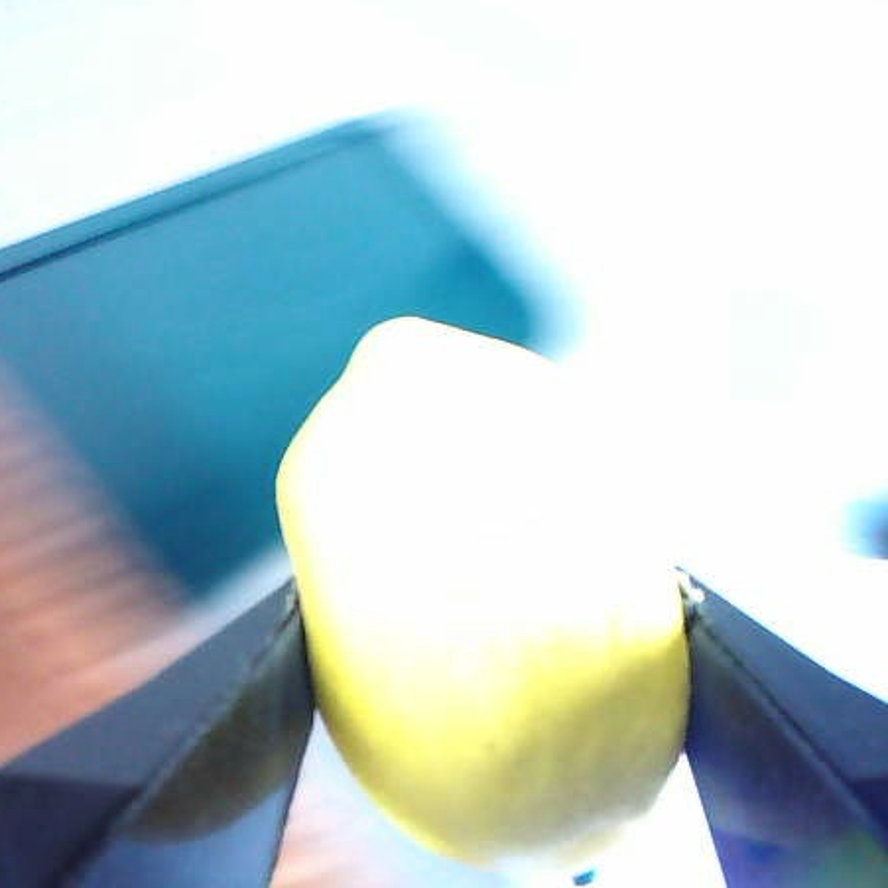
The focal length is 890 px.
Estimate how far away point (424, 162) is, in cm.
47.0
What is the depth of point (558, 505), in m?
0.105
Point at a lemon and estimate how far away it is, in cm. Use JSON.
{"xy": [491, 674], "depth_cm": 10.0}
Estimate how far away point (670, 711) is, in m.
0.111
